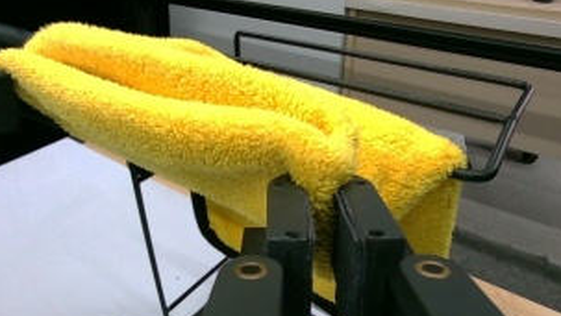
Please compare the towel at pixel column 195, row 115 and the point at column 467, row 65 and say which is nearer to the camera. -> towel at pixel column 195, row 115
In this picture, how far from the camera is the point at column 536, row 191? In millimetres, please. Leave out the unit. -> 1625
Depth to the point at column 241, row 267, please. In millimetres, please. Leave out the unit. -> 69
how much further back is the point at column 80, row 252 compared to the point at column 267, row 261
In millimetres, please. Leave out the unit. -> 393
Give me the depth of the point at column 93, row 37. In millimetres, please. Leave out the unit. -> 151
does the point at column 43, row 254 exceed 300 mm in distance from the camera -> Yep.
how far between the point at column 43, row 254 and the towel at pixel column 195, row 115
In millimetres, please. Leave out the unit. -> 446
